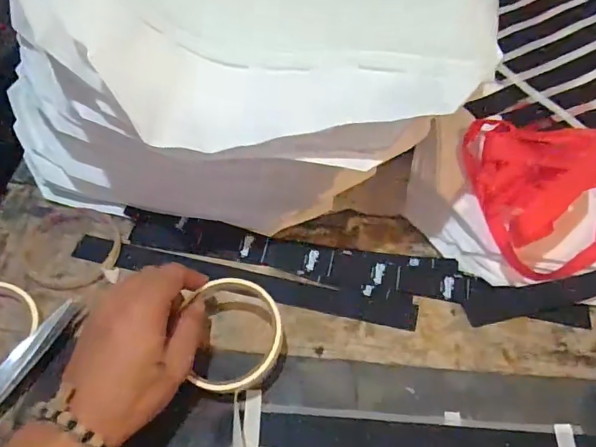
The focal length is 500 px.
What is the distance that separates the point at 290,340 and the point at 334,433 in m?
0.08

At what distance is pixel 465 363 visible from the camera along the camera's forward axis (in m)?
0.41

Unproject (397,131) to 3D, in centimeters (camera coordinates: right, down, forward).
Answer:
(7.6, -7.0, 37.8)

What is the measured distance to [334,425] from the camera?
1.237ft

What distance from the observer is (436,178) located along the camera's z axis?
1.561 ft

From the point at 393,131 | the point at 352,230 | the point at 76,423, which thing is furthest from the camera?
the point at 352,230

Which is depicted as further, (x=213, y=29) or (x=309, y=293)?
(x=309, y=293)

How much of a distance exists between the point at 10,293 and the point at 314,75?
0.31m

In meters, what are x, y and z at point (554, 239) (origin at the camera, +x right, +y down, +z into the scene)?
(0.231, 0.014, 0.448)

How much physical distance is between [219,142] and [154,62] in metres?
0.08

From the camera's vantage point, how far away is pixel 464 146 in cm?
49.3

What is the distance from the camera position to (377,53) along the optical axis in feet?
1.33

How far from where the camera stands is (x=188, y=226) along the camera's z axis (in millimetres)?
473

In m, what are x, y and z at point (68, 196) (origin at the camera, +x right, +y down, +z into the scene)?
(-0.223, -0.026, 0.483)

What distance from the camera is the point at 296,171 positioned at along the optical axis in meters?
0.47

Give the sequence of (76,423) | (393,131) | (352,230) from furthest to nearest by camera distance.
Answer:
(352,230) > (393,131) > (76,423)

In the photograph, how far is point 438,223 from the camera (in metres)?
0.47

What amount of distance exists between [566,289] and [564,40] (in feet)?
1.09

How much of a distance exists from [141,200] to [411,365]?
0.935 feet

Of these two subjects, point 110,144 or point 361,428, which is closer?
point 361,428

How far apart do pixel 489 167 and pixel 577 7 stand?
320 mm

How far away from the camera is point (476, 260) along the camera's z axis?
17.96 inches

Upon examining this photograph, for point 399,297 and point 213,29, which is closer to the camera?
point 213,29
